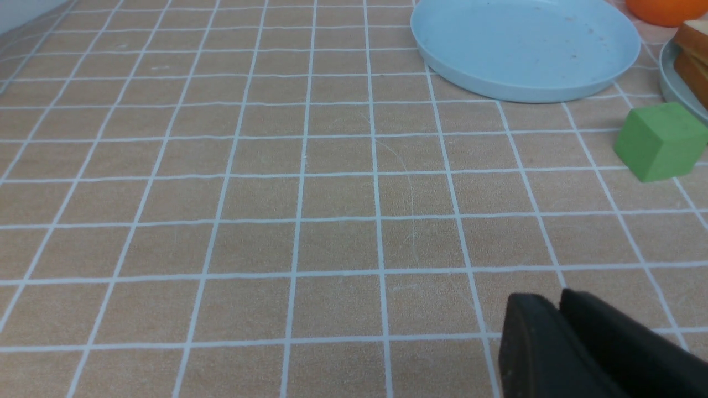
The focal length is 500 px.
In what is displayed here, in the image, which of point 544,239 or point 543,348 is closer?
point 543,348

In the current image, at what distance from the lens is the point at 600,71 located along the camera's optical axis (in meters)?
0.398

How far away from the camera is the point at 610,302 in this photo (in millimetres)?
256

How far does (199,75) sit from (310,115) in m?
0.112

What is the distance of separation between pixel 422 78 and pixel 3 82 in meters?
0.343

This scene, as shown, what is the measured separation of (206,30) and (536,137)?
1.049ft

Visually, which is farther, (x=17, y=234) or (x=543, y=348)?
(x=17, y=234)

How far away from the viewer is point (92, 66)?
426 mm

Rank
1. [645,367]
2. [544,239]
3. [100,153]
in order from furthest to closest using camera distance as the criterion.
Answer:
[100,153], [544,239], [645,367]

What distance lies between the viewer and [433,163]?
33.6cm

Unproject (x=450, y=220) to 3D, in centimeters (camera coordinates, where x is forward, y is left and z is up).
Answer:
(29.8, -5.5, -0.9)

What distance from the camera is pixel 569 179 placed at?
0.324 metres

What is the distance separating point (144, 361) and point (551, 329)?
0.652 ft

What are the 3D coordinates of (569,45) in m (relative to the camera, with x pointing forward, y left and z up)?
(0.436, -0.183, 0.139)

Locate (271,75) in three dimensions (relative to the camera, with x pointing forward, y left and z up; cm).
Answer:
(41.8, 7.3, 10.9)

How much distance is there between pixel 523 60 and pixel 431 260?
0.239m

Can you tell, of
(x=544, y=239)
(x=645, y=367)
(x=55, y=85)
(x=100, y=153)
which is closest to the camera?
(x=645, y=367)

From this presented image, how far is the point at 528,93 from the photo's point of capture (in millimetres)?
372

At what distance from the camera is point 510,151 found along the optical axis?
345mm

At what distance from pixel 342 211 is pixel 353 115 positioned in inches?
4.05

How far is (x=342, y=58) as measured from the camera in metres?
0.438

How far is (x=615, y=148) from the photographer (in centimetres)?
34.1

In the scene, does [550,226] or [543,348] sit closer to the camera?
[543,348]
